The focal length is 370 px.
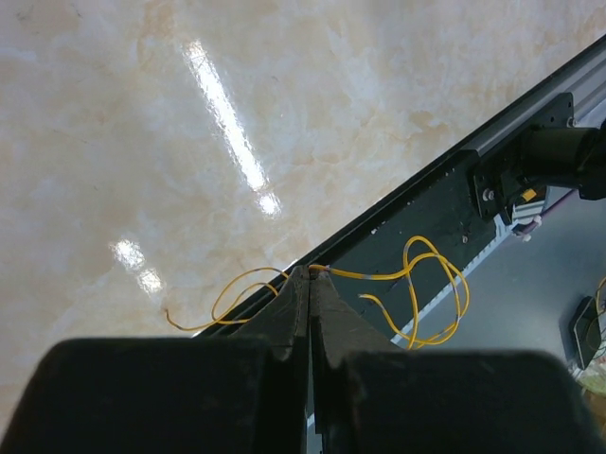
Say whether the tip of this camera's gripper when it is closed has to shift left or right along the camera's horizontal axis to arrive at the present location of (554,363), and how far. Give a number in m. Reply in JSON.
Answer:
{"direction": "right", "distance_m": 0.021}

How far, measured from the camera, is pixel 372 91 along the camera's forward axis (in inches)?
11.20

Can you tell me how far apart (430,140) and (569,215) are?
33.3 cm

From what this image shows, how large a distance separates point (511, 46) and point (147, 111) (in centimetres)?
35.7

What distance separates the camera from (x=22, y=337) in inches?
7.66

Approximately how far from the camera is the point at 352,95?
0.275 metres

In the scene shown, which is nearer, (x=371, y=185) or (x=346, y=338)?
(x=346, y=338)

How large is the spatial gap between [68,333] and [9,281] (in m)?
0.042

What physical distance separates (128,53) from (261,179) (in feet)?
0.342

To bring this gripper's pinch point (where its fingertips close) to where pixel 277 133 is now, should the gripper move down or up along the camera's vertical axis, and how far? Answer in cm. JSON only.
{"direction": "up", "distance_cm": 8.2}

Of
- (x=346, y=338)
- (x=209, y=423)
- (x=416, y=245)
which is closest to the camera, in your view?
(x=209, y=423)

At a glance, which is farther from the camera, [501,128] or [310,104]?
[501,128]

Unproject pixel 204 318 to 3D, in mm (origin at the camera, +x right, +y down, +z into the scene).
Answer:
(-71, 62, 251)

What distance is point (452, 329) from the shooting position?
420 millimetres

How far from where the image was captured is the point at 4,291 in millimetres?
186

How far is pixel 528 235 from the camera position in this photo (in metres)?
0.459

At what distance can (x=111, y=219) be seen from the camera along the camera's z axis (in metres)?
0.205

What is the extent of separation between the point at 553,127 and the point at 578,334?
0.417 metres

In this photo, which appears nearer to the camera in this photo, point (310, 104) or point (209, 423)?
point (209, 423)

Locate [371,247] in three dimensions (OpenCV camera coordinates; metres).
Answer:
(0.055, 0.017, 0.321)

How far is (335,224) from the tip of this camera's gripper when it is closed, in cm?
15.0

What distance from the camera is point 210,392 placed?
0.102 ft

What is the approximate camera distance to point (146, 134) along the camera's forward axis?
205mm

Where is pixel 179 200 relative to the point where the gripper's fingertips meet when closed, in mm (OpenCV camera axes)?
(-79, -35, 75)

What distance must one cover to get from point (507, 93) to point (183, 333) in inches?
15.14

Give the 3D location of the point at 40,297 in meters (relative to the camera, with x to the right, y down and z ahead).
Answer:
(-0.143, 0.037, 0.195)

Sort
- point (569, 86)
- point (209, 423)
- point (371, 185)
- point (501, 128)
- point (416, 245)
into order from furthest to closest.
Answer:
point (569, 86) → point (501, 128) → point (416, 245) → point (371, 185) → point (209, 423)
